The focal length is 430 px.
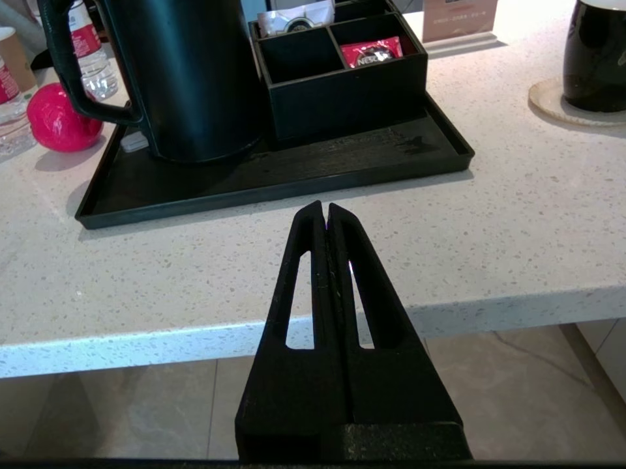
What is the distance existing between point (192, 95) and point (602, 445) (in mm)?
1072

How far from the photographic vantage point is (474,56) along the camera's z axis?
566 millimetres

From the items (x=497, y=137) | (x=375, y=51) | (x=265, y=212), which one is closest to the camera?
(x=265, y=212)

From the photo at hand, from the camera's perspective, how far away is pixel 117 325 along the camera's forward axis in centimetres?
29.9

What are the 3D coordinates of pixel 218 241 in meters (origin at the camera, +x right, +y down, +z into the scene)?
(-0.081, 0.006, 0.353)

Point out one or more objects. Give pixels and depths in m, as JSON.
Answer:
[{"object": "flat black plastic tray", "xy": [289, 175], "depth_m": 0.409}]

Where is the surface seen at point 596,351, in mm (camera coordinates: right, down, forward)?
(658, 272, 1011)

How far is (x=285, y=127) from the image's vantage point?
0.447m

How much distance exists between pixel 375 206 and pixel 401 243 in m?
0.051

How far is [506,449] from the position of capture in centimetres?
93.5

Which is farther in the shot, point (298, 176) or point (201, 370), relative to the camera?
point (201, 370)

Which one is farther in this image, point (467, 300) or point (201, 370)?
point (201, 370)

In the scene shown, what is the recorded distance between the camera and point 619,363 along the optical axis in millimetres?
940

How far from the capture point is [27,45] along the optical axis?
2.591 feet

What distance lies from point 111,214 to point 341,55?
0.923 feet

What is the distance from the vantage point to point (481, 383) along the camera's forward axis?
1036 millimetres

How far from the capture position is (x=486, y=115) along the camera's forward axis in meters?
0.458

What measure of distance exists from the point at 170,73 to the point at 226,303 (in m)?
0.218
